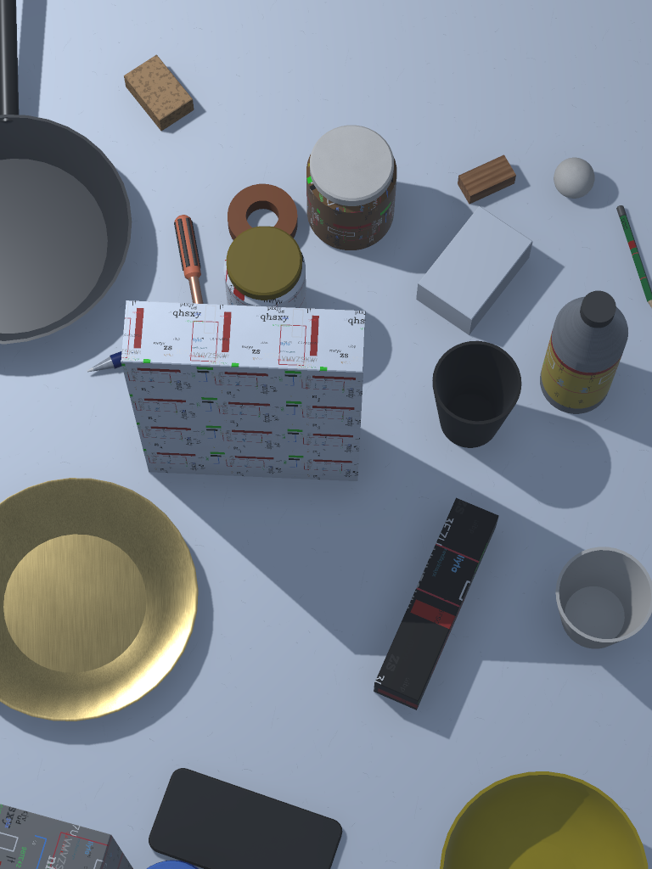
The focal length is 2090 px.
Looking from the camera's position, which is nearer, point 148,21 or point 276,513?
point 276,513

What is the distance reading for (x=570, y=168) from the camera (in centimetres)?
201.6

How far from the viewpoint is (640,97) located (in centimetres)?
208.5

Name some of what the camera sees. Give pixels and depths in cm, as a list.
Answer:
- cup (474, 391): 197.2 cm

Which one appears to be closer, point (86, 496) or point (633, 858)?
point (633, 858)

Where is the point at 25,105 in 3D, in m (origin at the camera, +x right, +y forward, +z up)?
(-0.299, 2.081, 0.328)

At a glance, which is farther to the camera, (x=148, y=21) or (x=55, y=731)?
(x=148, y=21)

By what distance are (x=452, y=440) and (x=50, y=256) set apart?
0.430 metres

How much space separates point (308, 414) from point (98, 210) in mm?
387

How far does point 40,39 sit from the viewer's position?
2105 mm

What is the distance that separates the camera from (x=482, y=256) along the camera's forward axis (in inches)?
78.10

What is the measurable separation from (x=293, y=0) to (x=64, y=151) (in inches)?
11.36

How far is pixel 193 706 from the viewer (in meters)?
1.882

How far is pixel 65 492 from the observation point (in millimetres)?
1928

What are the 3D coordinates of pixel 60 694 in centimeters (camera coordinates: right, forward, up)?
(-23.8, 187.2, -23.3)

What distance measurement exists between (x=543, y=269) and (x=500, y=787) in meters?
0.516

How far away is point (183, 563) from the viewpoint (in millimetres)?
1904

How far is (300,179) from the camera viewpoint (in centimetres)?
205.5
